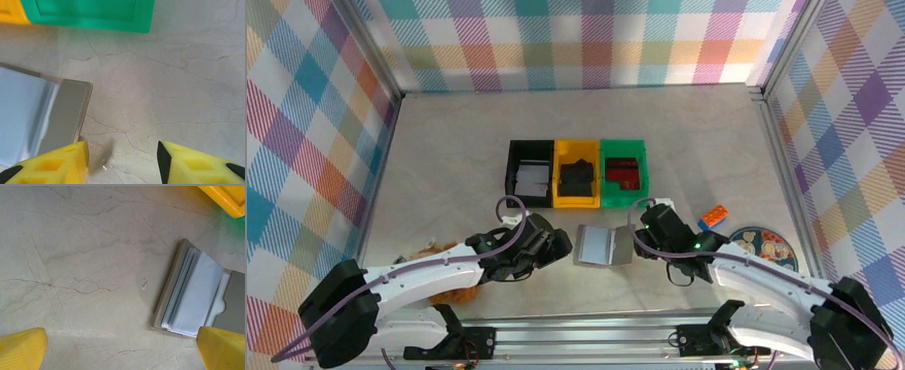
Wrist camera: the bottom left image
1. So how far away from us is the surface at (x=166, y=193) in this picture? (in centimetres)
15 cm
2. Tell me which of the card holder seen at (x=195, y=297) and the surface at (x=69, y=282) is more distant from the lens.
the card holder seen at (x=195, y=297)
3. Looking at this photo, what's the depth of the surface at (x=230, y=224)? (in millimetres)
209 mm
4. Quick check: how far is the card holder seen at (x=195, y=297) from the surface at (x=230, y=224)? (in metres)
0.12 m
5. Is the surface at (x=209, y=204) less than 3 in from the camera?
no
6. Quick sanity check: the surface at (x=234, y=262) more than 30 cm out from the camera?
no
